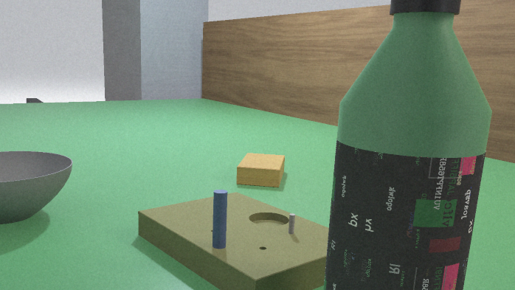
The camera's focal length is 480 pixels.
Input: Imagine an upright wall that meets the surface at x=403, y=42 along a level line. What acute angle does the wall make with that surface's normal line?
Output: ~60°
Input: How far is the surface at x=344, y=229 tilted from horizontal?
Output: ~90°
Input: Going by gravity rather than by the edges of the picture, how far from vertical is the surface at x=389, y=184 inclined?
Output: ~0°
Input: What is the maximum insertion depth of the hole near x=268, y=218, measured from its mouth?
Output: ~7 mm
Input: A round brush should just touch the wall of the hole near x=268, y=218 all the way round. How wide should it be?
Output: ~33 mm
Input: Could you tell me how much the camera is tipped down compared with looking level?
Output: ~11°
